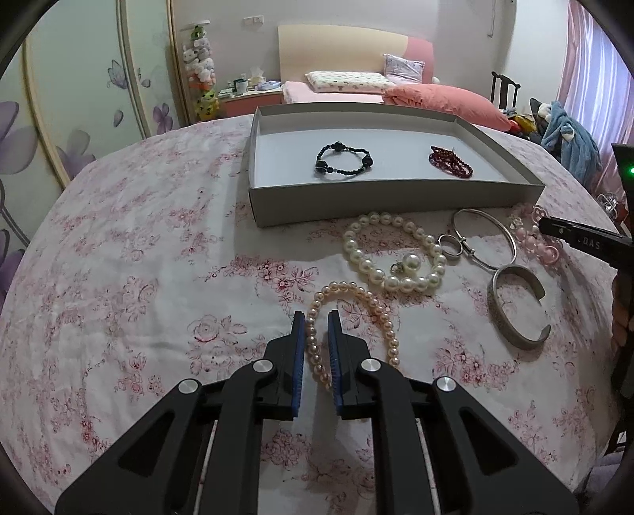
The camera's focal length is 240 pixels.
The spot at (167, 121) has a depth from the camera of 136.9 centimeters.
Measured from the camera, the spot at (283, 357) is 8.3 centimeters away.
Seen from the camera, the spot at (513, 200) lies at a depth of 19.8 centimeters.
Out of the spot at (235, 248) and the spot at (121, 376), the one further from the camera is the spot at (235, 248).
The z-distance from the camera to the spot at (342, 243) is 16.8 centimeters.
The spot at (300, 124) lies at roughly 29.6 centimeters from the camera.
